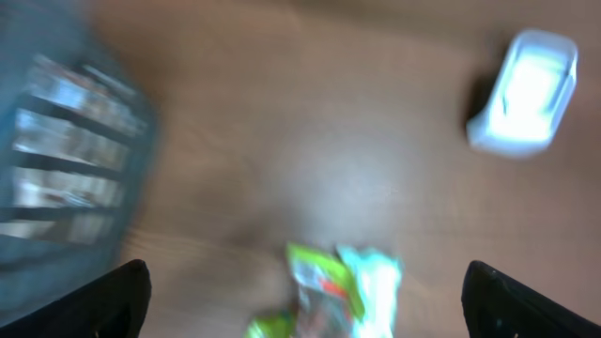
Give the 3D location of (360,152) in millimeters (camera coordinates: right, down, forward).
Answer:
(88, -26, 462)

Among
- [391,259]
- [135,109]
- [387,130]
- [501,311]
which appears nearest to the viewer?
[501,311]

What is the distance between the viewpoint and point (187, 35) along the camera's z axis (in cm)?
47.5

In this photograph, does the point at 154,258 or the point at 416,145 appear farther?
the point at 416,145

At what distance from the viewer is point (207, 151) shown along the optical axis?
0.449m

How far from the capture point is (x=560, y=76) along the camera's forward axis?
400 millimetres

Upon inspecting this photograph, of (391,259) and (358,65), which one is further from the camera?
(358,65)

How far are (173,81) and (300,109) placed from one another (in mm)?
199

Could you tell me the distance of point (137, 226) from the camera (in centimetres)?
42.8

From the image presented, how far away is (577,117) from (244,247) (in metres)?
0.567

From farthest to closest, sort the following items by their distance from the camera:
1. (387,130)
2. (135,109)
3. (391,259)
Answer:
(387,130) → (391,259) → (135,109)

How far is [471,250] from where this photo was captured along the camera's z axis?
0.450 meters

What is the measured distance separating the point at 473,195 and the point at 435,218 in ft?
0.235

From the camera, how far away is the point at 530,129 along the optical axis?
41.3 centimetres

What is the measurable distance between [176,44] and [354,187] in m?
0.352

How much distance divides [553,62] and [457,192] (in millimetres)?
211

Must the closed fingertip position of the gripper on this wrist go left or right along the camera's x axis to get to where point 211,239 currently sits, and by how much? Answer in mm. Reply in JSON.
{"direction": "left", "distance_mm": 127}

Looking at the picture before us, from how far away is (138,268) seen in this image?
0.086 m

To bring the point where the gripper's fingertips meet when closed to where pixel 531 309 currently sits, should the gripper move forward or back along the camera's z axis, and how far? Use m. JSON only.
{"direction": "back", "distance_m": 0.030}

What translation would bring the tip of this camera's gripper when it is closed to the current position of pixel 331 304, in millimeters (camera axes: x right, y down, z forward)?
(38, 133, 280)

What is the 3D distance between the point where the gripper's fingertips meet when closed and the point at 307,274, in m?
0.302

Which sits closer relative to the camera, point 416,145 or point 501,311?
point 501,311

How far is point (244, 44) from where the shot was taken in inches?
18.81

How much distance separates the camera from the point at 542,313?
6.3 cm

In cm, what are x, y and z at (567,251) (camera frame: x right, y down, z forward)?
(40.4, 12.3, 45.8)

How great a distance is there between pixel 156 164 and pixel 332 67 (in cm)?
30.5

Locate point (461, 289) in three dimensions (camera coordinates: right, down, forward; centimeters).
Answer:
(23.3, 17.5, 44.1)
